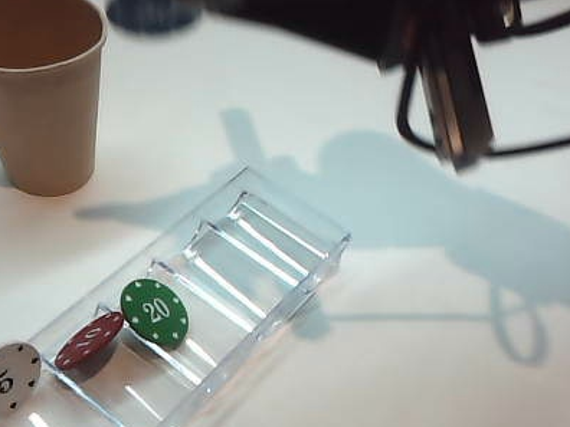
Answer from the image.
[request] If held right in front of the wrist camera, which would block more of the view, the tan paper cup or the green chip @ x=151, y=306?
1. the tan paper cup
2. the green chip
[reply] 1
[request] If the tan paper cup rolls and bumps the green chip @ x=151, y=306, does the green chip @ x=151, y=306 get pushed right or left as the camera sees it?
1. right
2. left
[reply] 1
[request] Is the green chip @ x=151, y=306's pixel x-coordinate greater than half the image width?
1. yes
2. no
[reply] 2
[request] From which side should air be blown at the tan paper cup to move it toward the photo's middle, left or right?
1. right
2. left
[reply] 2
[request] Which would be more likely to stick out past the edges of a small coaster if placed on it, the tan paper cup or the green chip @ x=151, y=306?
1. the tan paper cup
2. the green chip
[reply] 1
